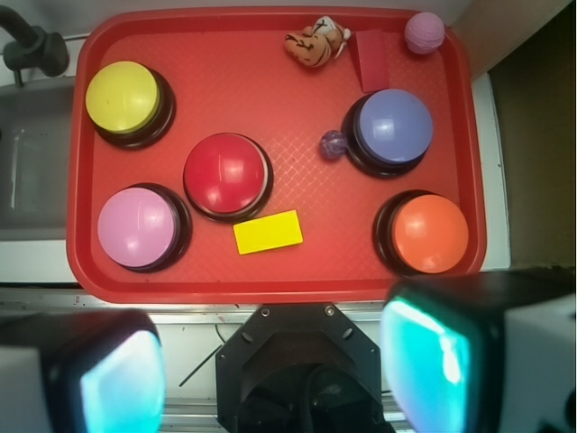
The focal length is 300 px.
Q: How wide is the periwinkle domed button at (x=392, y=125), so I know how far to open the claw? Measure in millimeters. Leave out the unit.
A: 80
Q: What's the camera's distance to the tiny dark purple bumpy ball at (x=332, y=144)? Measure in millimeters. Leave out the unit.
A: 276
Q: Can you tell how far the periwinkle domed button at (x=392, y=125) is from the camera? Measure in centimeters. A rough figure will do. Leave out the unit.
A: 27
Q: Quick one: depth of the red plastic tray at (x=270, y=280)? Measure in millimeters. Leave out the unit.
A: 292
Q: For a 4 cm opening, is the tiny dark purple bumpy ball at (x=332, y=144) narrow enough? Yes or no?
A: Yes.
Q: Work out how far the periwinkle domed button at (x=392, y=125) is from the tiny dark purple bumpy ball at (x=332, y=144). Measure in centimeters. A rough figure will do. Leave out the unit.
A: 6
